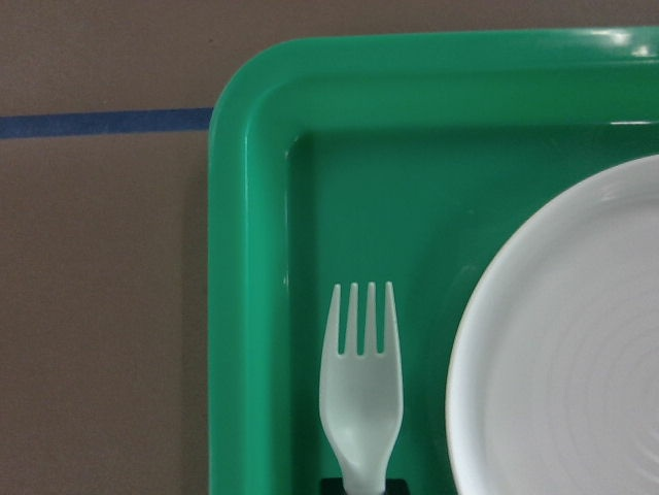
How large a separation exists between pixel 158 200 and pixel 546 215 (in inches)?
6.12

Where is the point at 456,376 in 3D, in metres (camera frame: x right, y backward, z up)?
(0.047, -0.176, -0.047)

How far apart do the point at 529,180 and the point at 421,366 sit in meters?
0.087

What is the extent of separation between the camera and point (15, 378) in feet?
0.663

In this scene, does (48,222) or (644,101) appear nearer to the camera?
(644,101)

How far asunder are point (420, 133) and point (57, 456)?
202 mm

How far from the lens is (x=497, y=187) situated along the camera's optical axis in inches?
7.68

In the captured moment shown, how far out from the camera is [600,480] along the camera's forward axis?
0.179 metres

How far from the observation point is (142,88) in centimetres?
20.7

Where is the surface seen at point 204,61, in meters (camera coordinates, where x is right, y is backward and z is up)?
(-0.054, -0.206, 0.081)

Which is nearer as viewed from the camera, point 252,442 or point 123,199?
point 252,442

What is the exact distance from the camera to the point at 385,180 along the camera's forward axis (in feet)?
0.646

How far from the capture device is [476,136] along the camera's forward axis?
0.644ft

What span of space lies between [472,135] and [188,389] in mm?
157

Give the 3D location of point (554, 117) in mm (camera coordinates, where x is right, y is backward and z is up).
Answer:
(90, -192, 53)

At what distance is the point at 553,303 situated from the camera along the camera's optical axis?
0.185m

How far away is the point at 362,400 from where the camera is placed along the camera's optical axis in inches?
6.19

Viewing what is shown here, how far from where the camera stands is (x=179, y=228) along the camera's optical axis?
0.203m

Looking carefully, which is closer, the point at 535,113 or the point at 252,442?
the point at 252,442

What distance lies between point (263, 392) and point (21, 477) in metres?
0.116

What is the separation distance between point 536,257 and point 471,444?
0.246 ft
